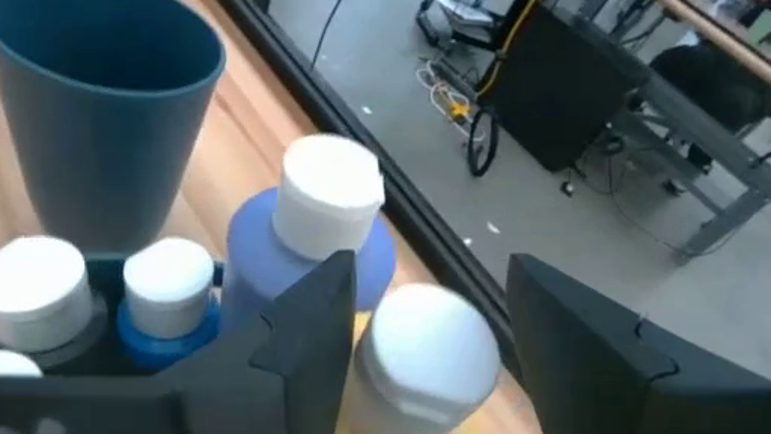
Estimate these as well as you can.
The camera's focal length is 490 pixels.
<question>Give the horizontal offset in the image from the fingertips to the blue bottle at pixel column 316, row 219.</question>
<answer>3.0 centimetres to the left</answer>
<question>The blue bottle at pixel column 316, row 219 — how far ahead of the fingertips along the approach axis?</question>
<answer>1.9 centimetres</answer>
